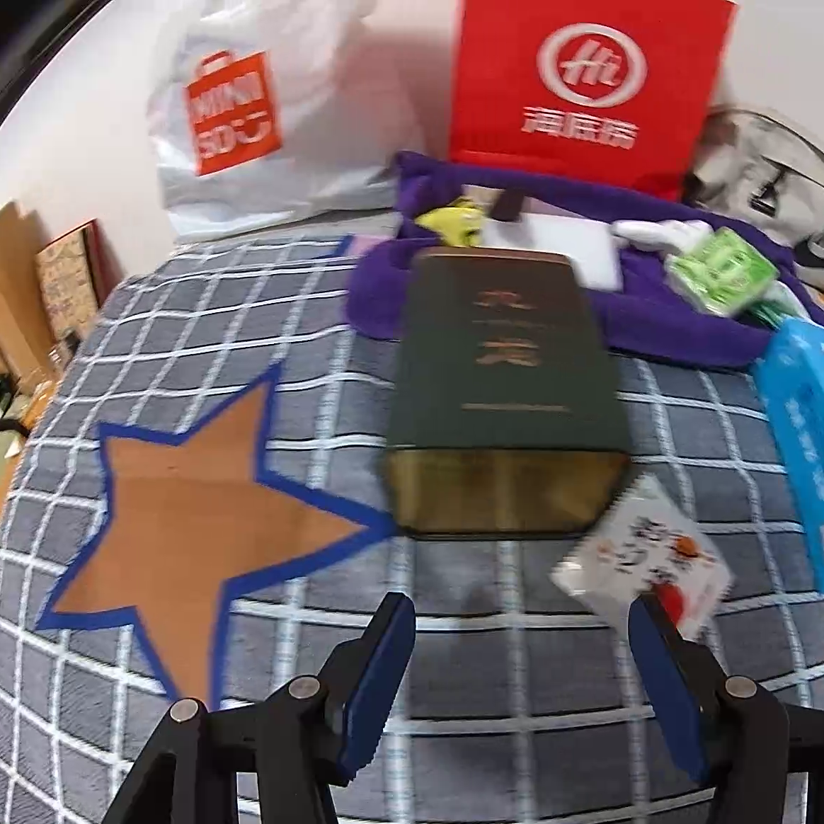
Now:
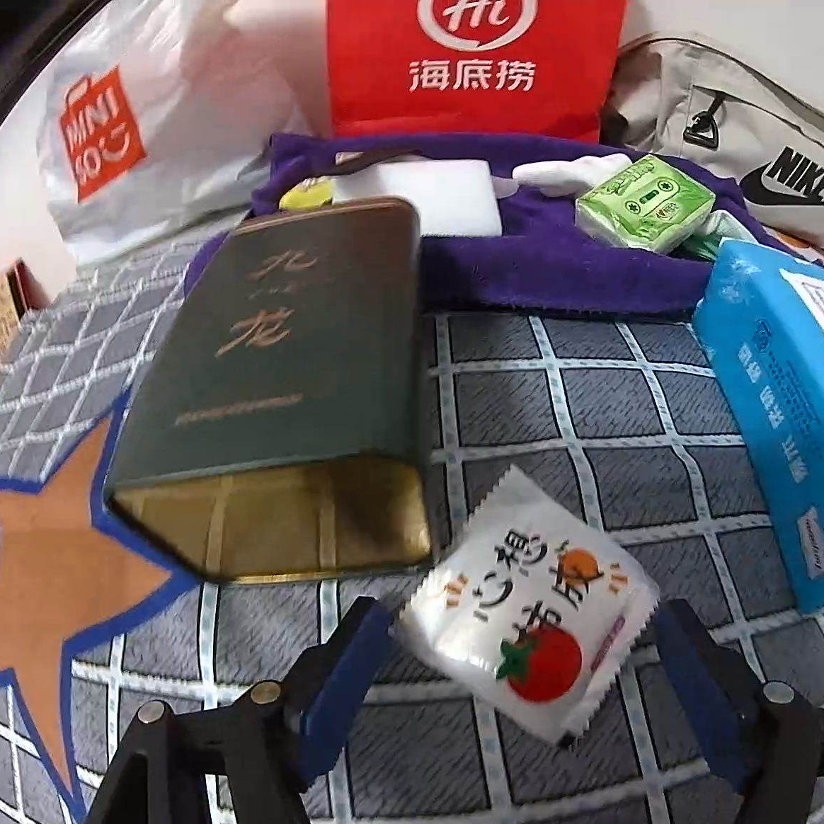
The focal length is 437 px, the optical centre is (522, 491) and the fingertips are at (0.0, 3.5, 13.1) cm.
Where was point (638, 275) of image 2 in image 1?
[723, 339]
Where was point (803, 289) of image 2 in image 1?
out of view
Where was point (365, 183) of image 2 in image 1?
[521, 232]
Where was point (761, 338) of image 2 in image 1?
[805, 395]
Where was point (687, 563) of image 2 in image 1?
[745, 550]
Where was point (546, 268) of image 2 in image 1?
[661, 328]
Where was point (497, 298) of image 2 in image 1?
[618, 342]
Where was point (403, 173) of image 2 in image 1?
[548, 227]
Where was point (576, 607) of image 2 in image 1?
[684, 574]
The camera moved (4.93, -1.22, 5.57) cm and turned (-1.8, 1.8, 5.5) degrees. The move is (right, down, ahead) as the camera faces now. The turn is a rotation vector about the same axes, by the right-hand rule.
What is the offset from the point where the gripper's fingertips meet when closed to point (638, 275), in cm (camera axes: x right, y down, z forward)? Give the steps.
Match in image 1: (723, 339)
Lens distortion: too large to triangulate
Estimated depth ≈ 17.3 cm
Right of the camera ≈ 5.2 cm
Down from the camera ≈ -9.6 cm
From the fingertips = (right, down, depth) − fingertips = (5.2, -9.6, 17.3) − (0.0, 3.5, 13.1) = (5.2, -13.1, 4.2) cm
Between the fingers? no
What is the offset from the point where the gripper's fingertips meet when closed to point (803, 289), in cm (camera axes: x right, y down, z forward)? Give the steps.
Match in image 1: out of view, so can't triangulate
Estimated depth ≈ 14.0 cm
Right of the camera ≈ 11.7 cm
Down from the camera ≈ -8.4 cm
From the fingertips = (right, down, depth) − fingertips = (11.7, -8.4, 14.0) − (0.0, 3.5, 13.1) = (11.7, -11.9, 0.9) cm
Between the fingers? no
